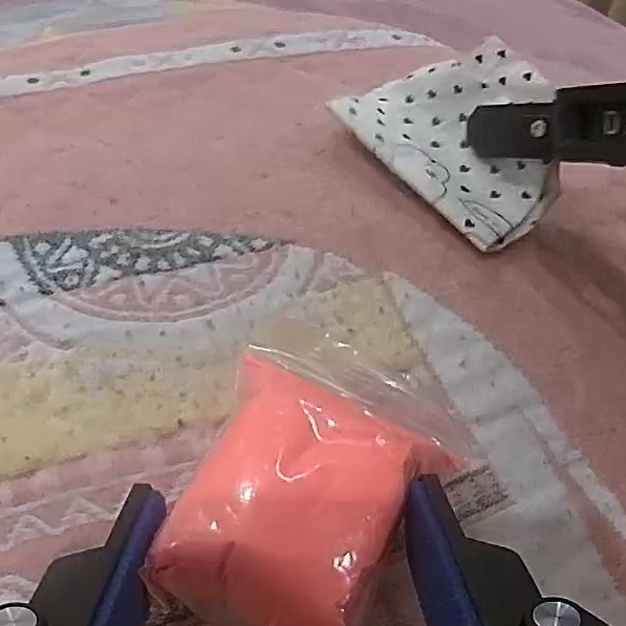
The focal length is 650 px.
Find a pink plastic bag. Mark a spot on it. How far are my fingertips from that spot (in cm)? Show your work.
Where the fingertips would meet: at (289, 507), depth ≈ 13.1 cm
Pink plastic bag: at (290, 526), depth ≈ 10.5 cm
Forward = object depth − fingertip depth = 10.5 − 13.1 = -2.6 cm
Right of the fingertips ≈ 0.0 cm
Down from the fingertips ≈ -0.3 cm
Total distance = √(forward² + right² + down²) = √((-2.6)² + 0.0² + (-0.3)²) = 2.6 cm
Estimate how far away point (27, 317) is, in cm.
16.2
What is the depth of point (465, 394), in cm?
16.4
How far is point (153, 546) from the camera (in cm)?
10.1
